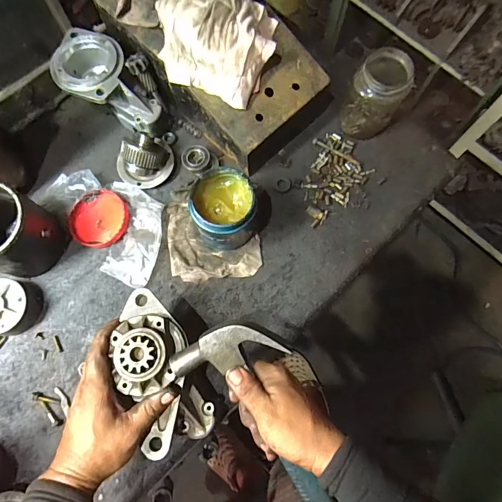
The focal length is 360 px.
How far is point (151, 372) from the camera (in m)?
0.403
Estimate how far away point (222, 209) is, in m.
0.479
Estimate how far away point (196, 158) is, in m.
0.579
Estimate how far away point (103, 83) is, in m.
0.534
